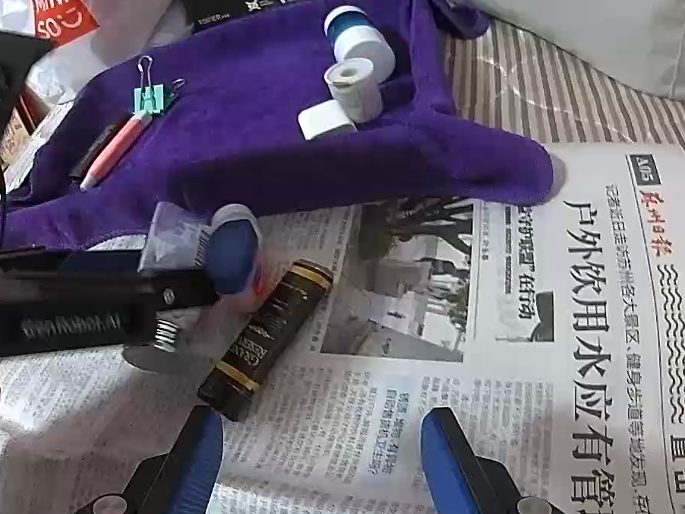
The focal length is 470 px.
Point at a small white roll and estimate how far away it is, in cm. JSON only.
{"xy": [326, 118], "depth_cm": 23.5}
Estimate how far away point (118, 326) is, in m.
0.157
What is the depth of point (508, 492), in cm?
8.3
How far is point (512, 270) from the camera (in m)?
0.186
